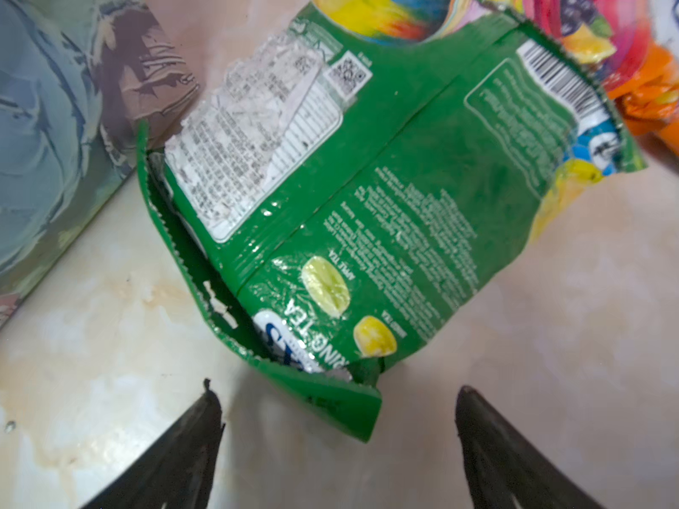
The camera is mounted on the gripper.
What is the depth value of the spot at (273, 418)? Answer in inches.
4.1 inches

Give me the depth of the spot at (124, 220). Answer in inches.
4.7 inches

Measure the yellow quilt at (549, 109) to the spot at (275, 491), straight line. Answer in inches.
No yellow quilt in view, so I can't say.

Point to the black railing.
No black railing in view, so I can't say.

